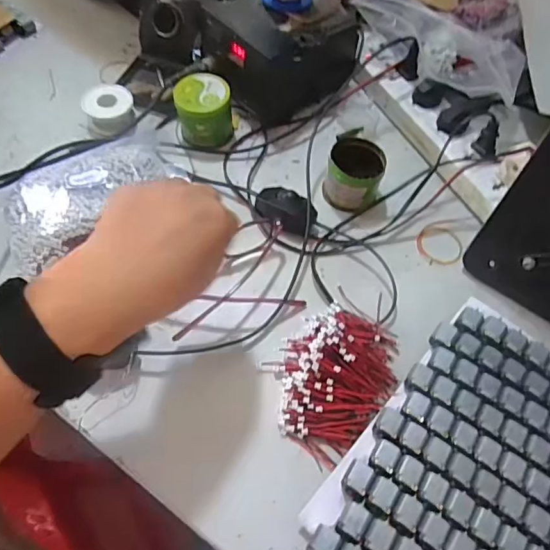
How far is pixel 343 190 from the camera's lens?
0.474 metres

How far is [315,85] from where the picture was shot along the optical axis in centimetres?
55.2

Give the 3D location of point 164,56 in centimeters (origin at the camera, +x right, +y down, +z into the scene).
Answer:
(-13.0, -25.7, 57.1)

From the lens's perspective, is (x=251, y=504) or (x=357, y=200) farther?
(x=357, y=200)

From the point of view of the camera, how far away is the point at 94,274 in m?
0.249

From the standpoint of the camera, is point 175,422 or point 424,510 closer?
point 424,510

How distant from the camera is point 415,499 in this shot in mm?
327

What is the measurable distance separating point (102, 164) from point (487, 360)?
38.0 centimetres

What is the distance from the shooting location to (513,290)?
435 mm

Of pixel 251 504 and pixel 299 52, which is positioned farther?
pixel 299 52

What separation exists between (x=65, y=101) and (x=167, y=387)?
360 millimetres

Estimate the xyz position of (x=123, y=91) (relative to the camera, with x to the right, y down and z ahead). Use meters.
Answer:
(-0.165, -0.200, 0.532)

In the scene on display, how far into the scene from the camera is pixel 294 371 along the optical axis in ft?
1.283

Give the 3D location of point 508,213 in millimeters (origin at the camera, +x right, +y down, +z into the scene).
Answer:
(196, -52, 392)

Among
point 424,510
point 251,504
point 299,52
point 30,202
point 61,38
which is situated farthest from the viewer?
point 61,38

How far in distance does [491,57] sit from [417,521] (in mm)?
456

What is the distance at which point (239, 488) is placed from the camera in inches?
14.32

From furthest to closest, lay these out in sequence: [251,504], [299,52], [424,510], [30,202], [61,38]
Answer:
[61,38]
[299,52]
[30,202]
[251,504]
[424,510]

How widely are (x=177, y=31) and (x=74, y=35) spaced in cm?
16.1

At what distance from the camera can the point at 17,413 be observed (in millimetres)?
262

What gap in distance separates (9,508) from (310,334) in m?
0.490

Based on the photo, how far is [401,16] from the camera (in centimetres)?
53.3

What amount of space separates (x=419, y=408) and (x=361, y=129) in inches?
12.93
